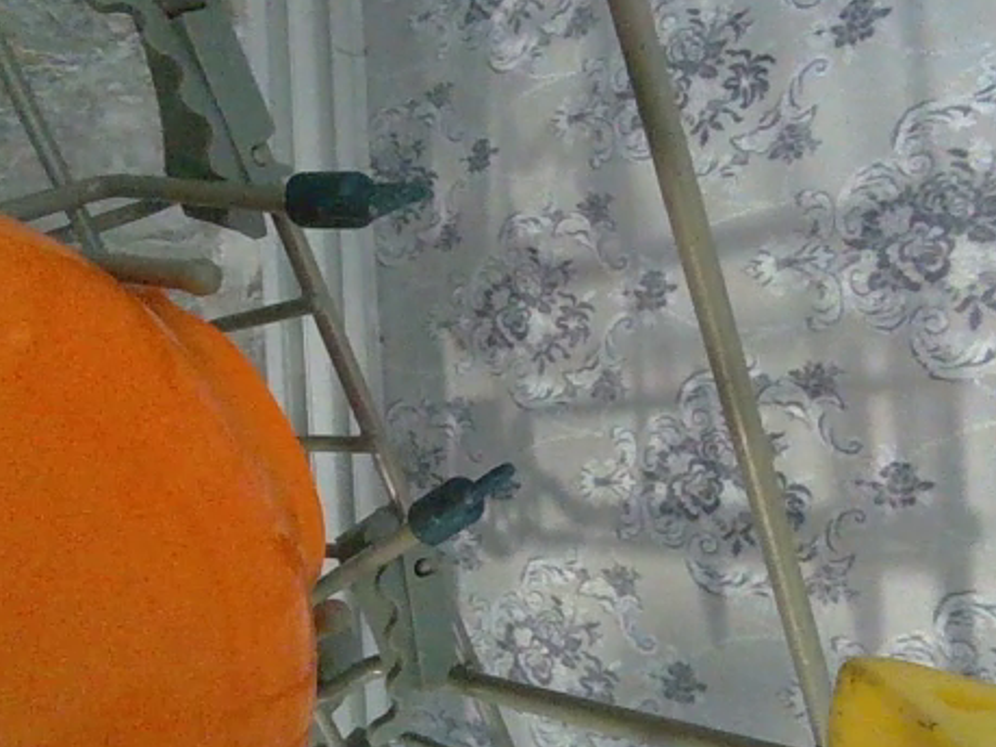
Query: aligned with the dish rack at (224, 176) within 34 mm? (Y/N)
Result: N
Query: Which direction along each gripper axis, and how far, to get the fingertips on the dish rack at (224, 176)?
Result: left: 46 mm; up: 42 mm; forward: 80 mm
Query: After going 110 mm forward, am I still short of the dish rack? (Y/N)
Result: N
